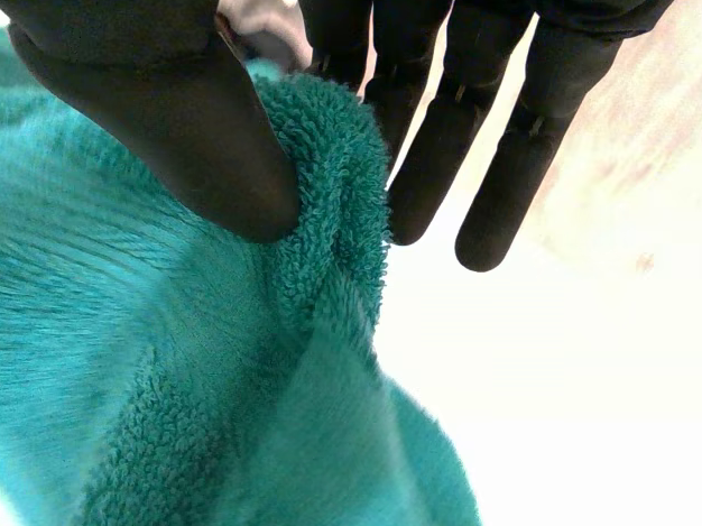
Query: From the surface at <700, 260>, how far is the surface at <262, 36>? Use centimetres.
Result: Roughly 61.6cm.
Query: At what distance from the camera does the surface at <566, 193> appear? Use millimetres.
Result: Roughly 648mm.
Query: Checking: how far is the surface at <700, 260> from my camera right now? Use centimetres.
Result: Roughly 56.7cm.
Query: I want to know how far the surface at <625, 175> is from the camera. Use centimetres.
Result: Roughly 60.2cm.
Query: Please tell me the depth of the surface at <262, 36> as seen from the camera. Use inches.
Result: Roughly 20.4in.
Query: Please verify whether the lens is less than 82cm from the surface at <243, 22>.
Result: Yes.
